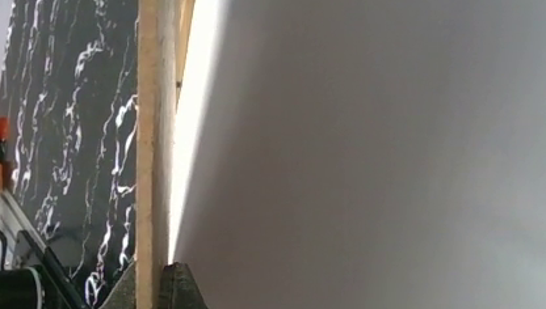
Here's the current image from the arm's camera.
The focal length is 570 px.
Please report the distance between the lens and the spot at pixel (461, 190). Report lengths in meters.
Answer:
0.266 meters.
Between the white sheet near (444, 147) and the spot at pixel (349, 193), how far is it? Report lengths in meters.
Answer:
0.056 meters.
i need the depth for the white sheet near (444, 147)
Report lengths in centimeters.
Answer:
27.3 centimeters.
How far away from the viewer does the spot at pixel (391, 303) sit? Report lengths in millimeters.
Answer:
284 millimeters.
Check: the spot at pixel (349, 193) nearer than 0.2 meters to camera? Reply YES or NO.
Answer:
NO.
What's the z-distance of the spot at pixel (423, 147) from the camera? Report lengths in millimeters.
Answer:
280 millimeters.
